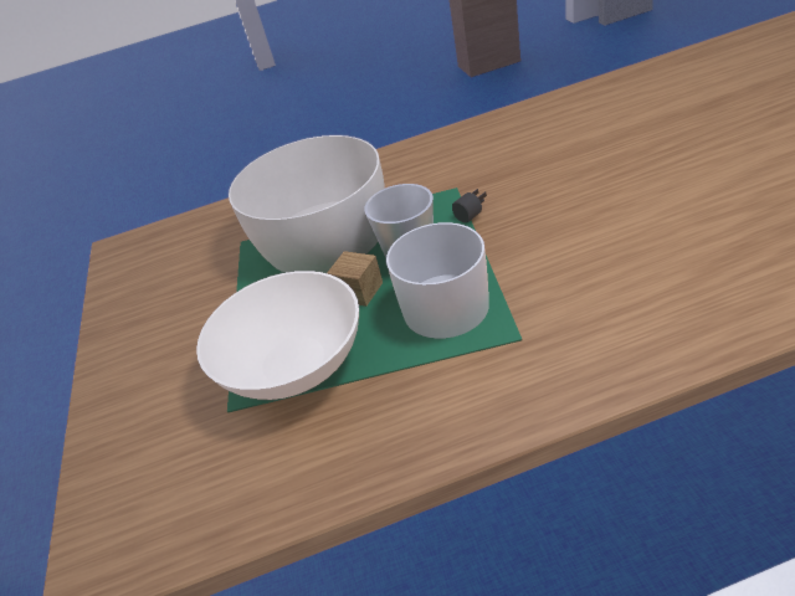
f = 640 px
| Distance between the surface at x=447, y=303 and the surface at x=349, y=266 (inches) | 5 |
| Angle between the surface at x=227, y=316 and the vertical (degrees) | 20 |
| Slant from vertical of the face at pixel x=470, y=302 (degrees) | 3 |
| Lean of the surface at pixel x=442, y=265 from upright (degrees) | 3 |
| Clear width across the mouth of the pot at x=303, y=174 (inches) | 7 |
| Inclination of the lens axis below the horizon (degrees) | 40 |
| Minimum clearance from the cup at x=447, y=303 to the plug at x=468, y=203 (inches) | 4 |
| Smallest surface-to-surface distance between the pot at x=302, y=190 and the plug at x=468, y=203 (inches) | 3 |
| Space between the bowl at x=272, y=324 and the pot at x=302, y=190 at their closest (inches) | 2 |
